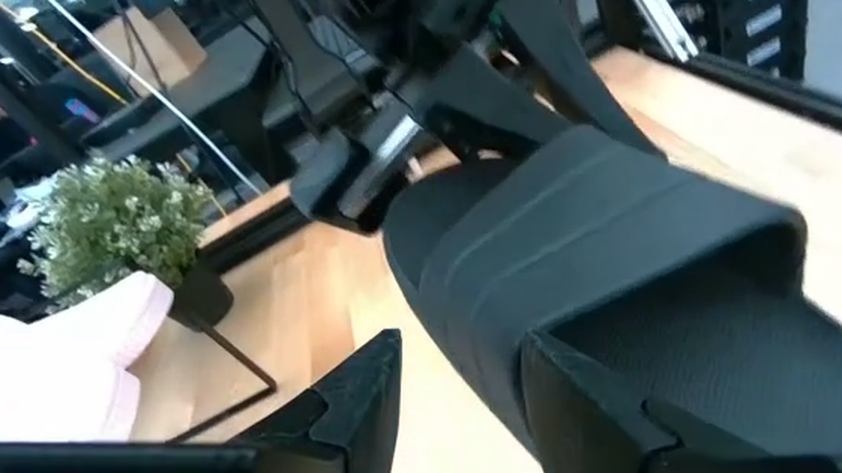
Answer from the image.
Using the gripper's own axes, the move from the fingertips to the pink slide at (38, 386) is 0.23 meters left, 0.10 meters down and 0.14 meters forward.
